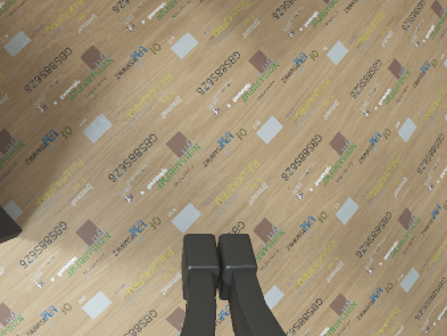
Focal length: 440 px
Please determine whether the spot at pixel 431,102 is closer to the camera than the spot at pixel 194,157. Yes or no?
Answer: No.
How far away from the viewer does the spot at pixel 348,313 sit, in centimetres? Reply in plain English.
Answer: Relative to the camera, the spot at pixel 348,313 sits at a depth of 91.3cm.
Tell me the distance between the camera and the spot at pixel 72,214. (in centimetres) Reply in plain English.
Answer: The distance from the camera to the spot at pixel 72,214 is 80.0cm.
I'm checking: the spot at pixel 53,35 further than 50cm from the camera? Yes or no?
Answer: Yes.
How far is the spot at pixel 183,4 away from the spot at pixel 269,163, in centimetres? Reply in plain English.
Answer: Between the spot at pixel 183,4 and the spot at pixel 269,163, the distance is 37.4cm.
camera to the spot at pixel 269,163 distance pls
(in centimetres) Reply in plain English.
Answer: The distance from the camera to the spot at pixel 269,163 comes out to 89.1cm.
